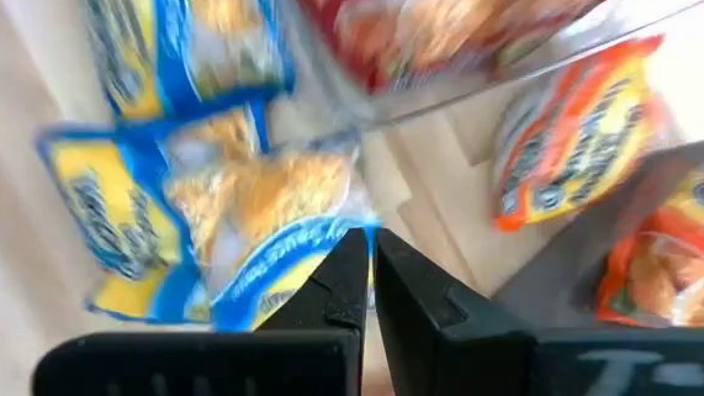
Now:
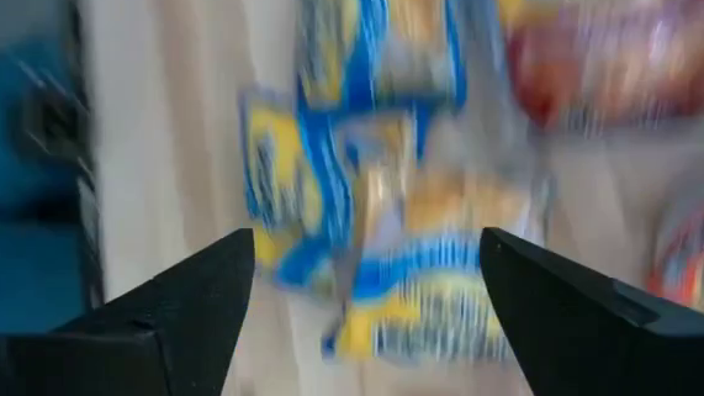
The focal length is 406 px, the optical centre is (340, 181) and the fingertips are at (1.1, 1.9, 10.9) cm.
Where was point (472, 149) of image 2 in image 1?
[315, 126]
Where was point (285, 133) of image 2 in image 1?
[107, 167]
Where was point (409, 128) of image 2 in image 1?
[246, 121]
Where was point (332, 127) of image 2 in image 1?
[161, 143]
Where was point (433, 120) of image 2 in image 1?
[270, 106]
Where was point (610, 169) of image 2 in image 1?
[444, 112]
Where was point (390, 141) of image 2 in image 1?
[228, 139]
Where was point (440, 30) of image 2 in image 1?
[251, 10]
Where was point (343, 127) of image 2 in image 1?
[173, 139]
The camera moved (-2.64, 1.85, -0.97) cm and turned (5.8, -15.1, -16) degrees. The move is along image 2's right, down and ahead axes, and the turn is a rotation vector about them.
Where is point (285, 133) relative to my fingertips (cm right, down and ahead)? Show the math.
In image 1: (107, 167)
Lens distortion: small
With the camera's turn undone = (107, 167) rotated by (-5.8, 15.1, 16) degrees = (238, 164)
Disparity in x = 238 - 285 = -47 px
Pixels from centre = 238 - 340 = -102 px
Depth = (focal length · move right - pixels from centre · move ahead) / disparity = (406 · (-2.64) - (-102) · (-0.97)) / (-47) = (-1071.84 - 98.94) / (-47) = -1170.78 / (-47) = 24.9 cm
Right of the camera = (x - centre x) · depth / focal length = (285 - 340) · 24.9 / 406 = -3.4 cm
Down from the camera = (y - centre y) · depth / focal length = (133 - 181) · 24.9 / 406 = -2.9 cm
From the fingertips = (right, down, depth) - fingertips = (-3.4, -2.9, 24.9) - (1.1, 1.9, 10.9) = (-4.5, -4.8, 14.0) cm
Would the fingertips close on that exact spot? no
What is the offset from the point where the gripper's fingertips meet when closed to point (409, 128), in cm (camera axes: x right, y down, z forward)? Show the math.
In image 1: (246, 121)
Lens distortion: small
With the camera's turn undone = (246, 121) rotated by (-5.8, 15.1, 16) degrees = (368, 155)
Disparity in x = 368 - 409 = -41 px
Pixels from centre = 368 - 340 = 28 px
Depth = (focal length · move right - pixels from centre · move ahead) / disparity = (406 · (-2.64) - 28 · (-0.97)) / (-41) = (-1071.84 - (-27.16)) / (-41) = -1044.68 / (-41) = 25.5 cm
Right of the camera = (x - centre x) · depth / focal length = (409 - 340) · 25.5 / 406 = 4.3 cm
Down from the camera = (y - centre y) · depth / focal length = (128 - 181) · 25.5 / 406 = -3.3 cm
From the fingertips = (right, down, depth) - fingertips = (4.3, -3.3, 25.5) - (1.1, 1.9, 10.9) = (3.2, -5.2, 14.6) cm
Would the fingertips close on that exact spot? no
